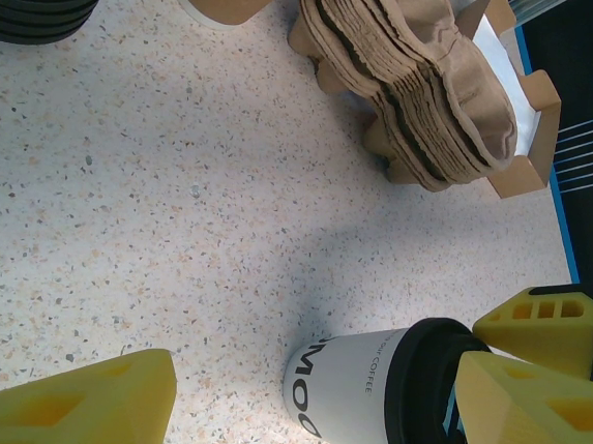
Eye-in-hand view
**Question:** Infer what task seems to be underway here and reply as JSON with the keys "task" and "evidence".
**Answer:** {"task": "handling a takeaway coffee cup, possibly to place it in a drink carrier", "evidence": "a lidded cup is at the yellow gripper fingers, and a stack of molded cardboard carriers is on the same speckled counter"}

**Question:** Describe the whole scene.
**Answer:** A pale speckled counter holds a stack of brown molded-pulp drink carriers near an open cardboard box, with a stack of black round items and part of a brown cup at the top edge. In the foreground, a white paper cup with dark lettering and a black lid lies sideways in the view beside yellow gripper fingers. A dark area with a blue edge runs along the right side.

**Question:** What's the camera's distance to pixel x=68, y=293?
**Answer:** 8in

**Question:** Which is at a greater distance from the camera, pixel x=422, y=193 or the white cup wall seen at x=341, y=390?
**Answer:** Pixel x=422, y=193

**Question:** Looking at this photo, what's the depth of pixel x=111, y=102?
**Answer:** 10in

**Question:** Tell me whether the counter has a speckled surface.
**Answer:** Yes, it's speckled.

